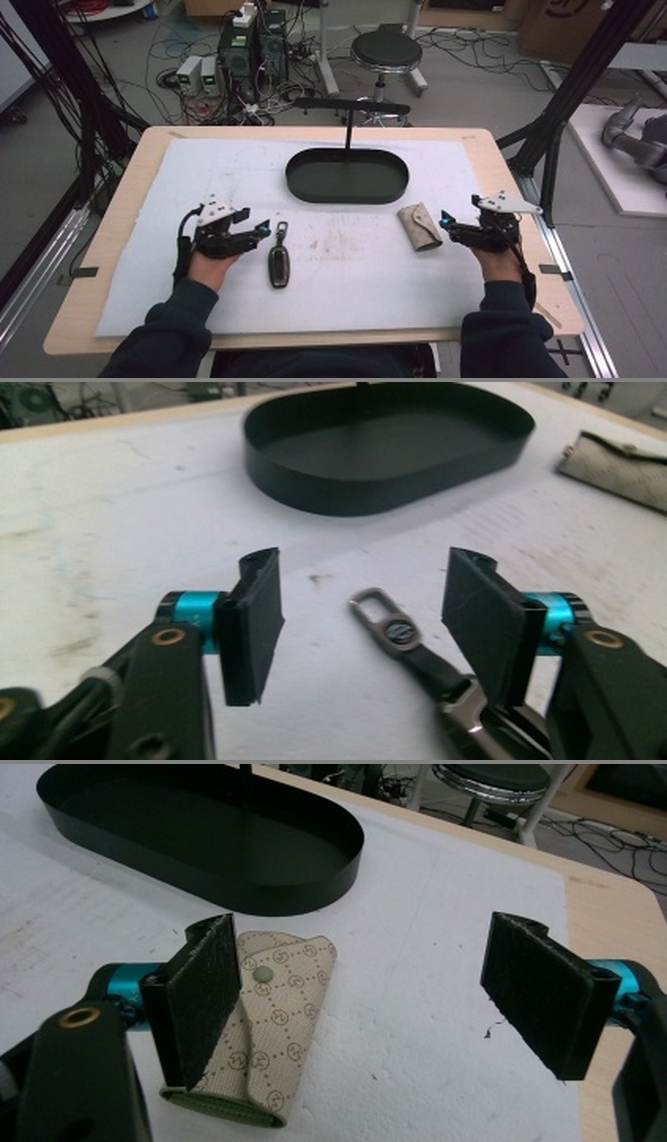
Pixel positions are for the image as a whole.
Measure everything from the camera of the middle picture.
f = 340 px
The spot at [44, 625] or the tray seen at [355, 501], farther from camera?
the tray seen at [355, 501]
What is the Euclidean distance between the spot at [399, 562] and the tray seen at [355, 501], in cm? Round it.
roughly 5cm
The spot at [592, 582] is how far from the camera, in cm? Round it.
roughly 22cm
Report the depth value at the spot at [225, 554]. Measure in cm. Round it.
roughly 21cm
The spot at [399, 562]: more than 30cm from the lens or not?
no
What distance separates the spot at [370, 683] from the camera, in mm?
roughly 156mm
